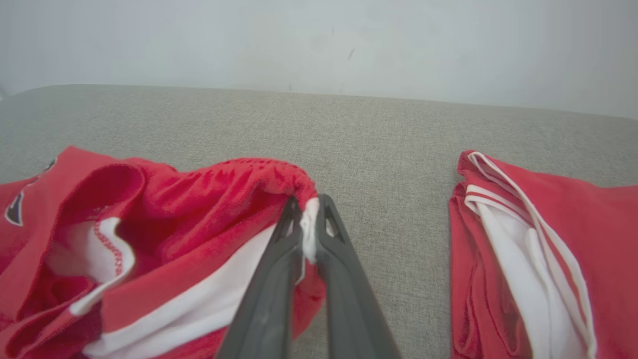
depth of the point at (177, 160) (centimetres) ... 23.4
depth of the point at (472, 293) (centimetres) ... 13.7
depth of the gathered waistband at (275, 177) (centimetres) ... 9.1
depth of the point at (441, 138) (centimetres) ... 24.9
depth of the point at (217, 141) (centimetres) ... 25.3
